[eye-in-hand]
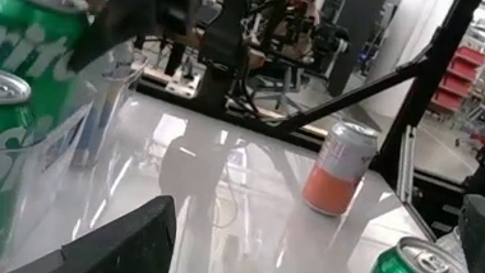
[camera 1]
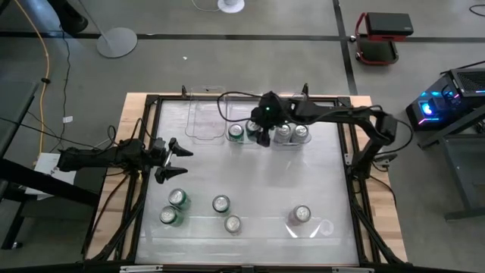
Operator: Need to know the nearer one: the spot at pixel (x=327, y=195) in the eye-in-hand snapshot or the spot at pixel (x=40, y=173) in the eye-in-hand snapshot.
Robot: the spot at pixel (x=40, y=173) in the eye-in-hand snapshot
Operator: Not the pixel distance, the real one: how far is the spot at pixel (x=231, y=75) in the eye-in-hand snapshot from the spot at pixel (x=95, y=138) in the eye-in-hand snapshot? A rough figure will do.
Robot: 34 cm
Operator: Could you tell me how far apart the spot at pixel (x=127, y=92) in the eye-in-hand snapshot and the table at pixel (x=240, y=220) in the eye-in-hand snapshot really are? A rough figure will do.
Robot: 20 cm
